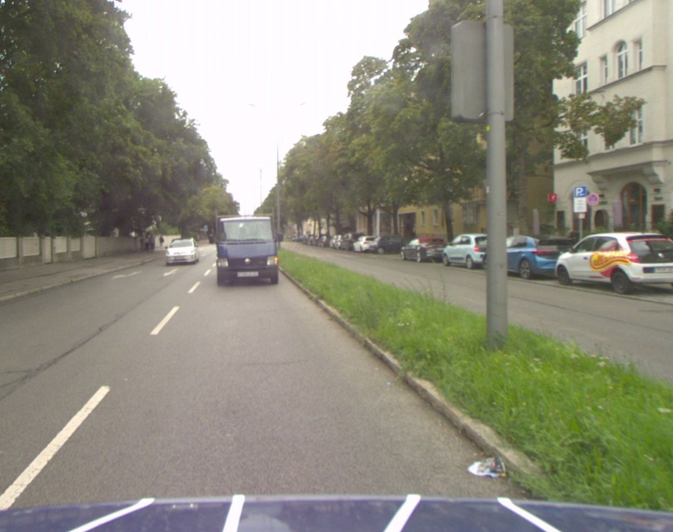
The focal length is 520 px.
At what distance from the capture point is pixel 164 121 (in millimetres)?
39559

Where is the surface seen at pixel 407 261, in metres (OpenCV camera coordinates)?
(3.57, -0.29, 30.42)

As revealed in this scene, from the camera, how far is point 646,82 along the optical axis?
27.2 metres

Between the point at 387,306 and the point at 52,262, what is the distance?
24.0m

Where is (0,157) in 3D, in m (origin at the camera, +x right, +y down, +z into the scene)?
(-8.52, -2.72, 11.56)

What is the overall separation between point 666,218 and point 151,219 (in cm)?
3602

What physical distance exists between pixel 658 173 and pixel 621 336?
68.7ft

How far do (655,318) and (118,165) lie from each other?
29.2m

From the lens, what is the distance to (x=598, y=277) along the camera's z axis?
15.8 meters

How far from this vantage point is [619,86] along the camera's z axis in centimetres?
2884

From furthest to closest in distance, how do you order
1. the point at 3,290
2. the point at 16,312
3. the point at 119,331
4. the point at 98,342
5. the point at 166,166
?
the point at 166,166 → the point at 3,290 → the point at 16,312 → the point at 119,331 → the point at 98,342

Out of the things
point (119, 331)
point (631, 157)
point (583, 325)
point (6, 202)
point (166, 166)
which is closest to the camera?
point (119, 331)

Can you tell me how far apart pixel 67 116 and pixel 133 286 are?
22.1ft

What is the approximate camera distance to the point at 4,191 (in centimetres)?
1951

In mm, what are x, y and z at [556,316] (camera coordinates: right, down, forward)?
(4140, 962, 11326)

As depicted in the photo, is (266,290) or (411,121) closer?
(266,290)

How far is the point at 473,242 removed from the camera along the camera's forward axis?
945 inches

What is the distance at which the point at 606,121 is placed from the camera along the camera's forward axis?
22.8 meters

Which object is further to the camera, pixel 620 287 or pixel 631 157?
pixel 631 157

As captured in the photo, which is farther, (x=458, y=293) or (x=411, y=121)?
(x=411, y=121)

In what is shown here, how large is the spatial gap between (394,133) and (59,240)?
20726mm

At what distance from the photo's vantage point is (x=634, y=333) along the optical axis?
32.0 ft

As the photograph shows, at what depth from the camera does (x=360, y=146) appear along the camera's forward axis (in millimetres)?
40774
